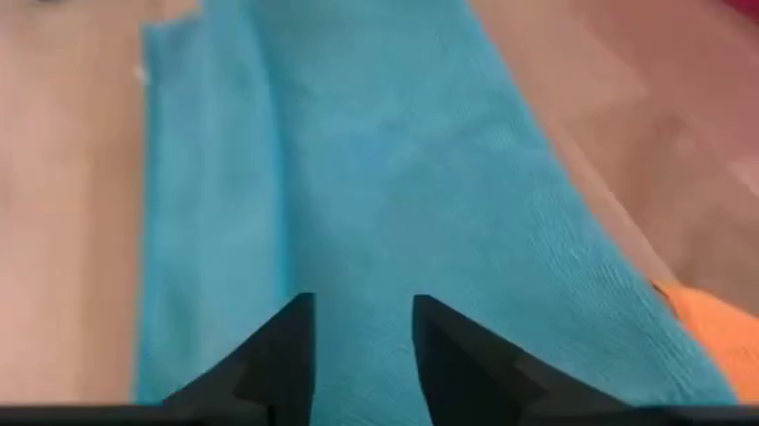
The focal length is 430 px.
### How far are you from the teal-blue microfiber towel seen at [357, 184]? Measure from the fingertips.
about 4.0 in

